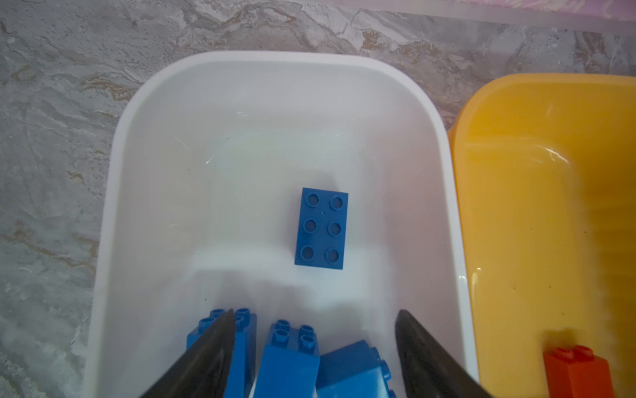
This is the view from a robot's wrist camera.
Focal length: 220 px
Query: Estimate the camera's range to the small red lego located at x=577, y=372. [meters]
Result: 0.148
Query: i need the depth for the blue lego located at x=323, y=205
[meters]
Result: 0.150
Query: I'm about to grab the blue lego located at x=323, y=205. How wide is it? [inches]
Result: 1.2
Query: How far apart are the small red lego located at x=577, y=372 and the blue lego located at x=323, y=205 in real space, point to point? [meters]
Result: 0.199
